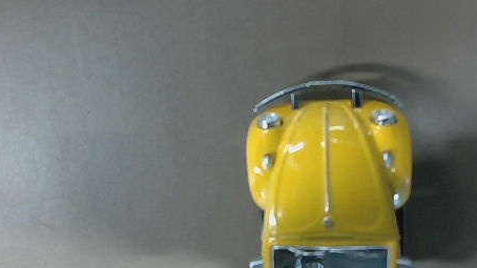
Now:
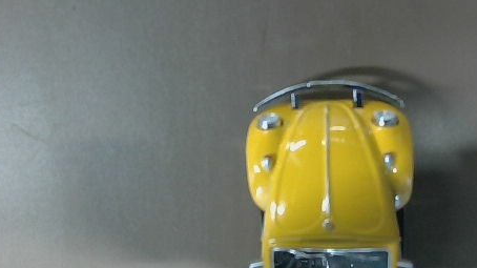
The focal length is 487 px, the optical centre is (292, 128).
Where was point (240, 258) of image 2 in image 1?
out of view
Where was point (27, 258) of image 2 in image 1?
out of view
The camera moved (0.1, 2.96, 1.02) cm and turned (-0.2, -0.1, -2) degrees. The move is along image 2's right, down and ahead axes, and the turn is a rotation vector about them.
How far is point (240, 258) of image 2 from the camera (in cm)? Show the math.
In image 1: out of view, so can't triangulate
Estimated depth ≈ 17.0 cm
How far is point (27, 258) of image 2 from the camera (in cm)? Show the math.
In image 1: out of view, so can't triangulate
Estimated depth ≈ 17.6 cm
